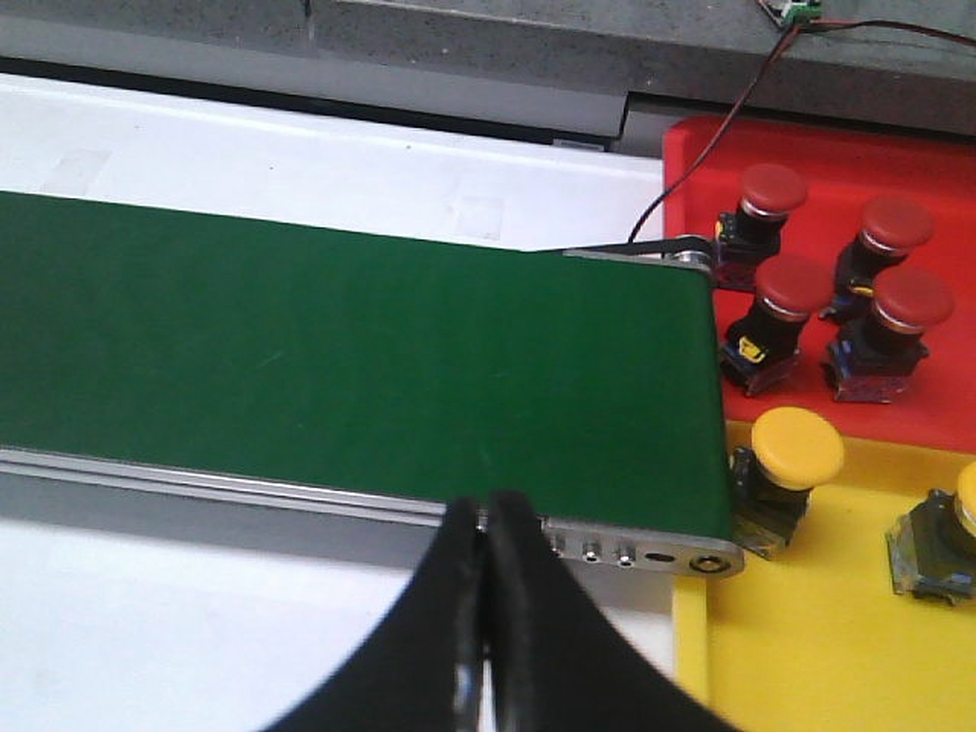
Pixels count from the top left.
Query: Say the yellow tray seen at (804, 641) is blown leftward. Does it drift toward the middle or the edge of the image?
Result: the middle
Query: With y measured downward from the top of the image, whose center has the lower y number, the red button seen at (773, 189) or the yellow button seen at (798, 446)?
Result: the red button
Query: Suppose the yellow tray seen at (804, 641) gets flicked horizontally so it leaves the picture as soon as possible. Does it go right or left?
Result: right
Query: A hand reaching in from which edge of the photo is less likely to knock the red tray seen at (848, 166), left or right?
Result: left
